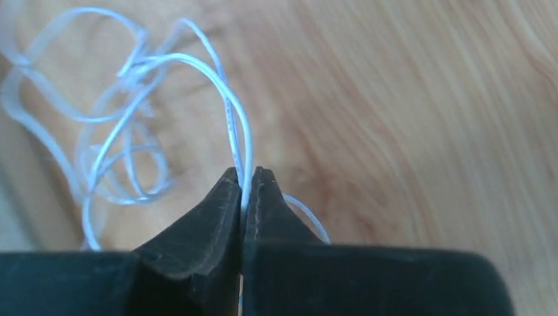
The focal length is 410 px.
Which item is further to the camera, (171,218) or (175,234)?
(171,218)

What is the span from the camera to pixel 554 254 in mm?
161

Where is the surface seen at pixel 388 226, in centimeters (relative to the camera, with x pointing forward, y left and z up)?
(16.7, -4.3, -2.7)

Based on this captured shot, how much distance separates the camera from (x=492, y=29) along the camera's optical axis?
0.15 metres

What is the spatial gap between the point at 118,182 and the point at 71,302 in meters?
0.16

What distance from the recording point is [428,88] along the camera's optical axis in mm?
154

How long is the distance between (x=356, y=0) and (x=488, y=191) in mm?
87

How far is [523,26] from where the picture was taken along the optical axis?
14.5 cm

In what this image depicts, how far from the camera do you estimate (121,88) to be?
0.17m

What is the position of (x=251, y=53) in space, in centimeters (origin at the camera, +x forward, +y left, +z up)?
(16.0, 1.1, 4.1)

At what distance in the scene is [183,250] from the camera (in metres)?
0.08

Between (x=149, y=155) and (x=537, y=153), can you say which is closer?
(x=537, y=153)

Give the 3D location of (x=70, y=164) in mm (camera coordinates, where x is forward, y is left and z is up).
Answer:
(182, 94, -3)

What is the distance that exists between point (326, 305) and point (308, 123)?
13.4 centimetres

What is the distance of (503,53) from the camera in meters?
0.15

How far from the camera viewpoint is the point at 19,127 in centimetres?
17.6

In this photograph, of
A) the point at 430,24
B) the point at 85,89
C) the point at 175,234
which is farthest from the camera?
the point at 85,89

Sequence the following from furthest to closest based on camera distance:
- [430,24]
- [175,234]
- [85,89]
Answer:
[85,89] > [430,24] > [175,234]

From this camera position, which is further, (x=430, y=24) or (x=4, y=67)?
(x=4, y=67)

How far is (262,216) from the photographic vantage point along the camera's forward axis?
98 mm

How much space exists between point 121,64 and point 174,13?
32 millimetres

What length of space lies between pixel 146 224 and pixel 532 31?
0.17m
